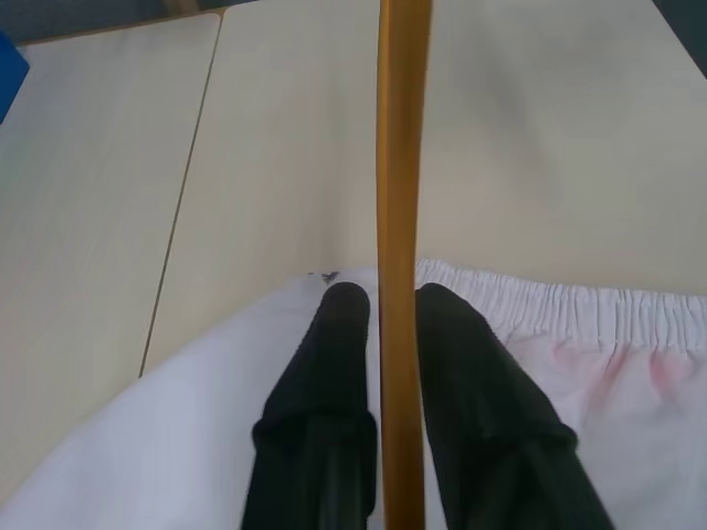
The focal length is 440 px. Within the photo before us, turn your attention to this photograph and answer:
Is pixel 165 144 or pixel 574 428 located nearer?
pixel 574 428

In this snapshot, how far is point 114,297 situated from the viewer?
0.947 feet

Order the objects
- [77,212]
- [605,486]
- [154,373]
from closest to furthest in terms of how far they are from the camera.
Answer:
[605,486] < [154,373] < [77,212]

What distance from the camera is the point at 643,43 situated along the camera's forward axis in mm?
326

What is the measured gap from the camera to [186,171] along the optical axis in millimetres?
341

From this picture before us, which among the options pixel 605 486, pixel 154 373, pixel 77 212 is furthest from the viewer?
pixel 77 212

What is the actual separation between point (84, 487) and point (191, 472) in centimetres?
5.8

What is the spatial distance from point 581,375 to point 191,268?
9.18 inches

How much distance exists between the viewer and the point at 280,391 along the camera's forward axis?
0.06m

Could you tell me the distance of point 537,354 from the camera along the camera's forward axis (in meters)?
0.20

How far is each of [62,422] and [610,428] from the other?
0.28 meters

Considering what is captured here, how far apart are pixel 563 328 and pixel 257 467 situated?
0.19 m

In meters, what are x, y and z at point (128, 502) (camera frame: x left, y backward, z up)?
(0.104, -0.201, -0.110)

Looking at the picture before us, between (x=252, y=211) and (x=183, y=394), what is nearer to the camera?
(x=183, y=394)

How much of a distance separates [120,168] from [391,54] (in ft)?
1.18

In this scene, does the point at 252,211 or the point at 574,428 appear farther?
the point at 252,211

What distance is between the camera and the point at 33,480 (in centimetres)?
22.3

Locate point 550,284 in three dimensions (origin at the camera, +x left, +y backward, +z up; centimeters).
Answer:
(-10.4, -22.9, -0.9)

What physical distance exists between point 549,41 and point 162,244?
0.33m

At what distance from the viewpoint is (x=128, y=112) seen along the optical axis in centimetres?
40.2

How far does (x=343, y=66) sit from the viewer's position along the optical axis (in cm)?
37.3

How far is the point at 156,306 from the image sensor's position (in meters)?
0.28

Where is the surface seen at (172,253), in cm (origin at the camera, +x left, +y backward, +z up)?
(12.3, -29.8, 0.9)
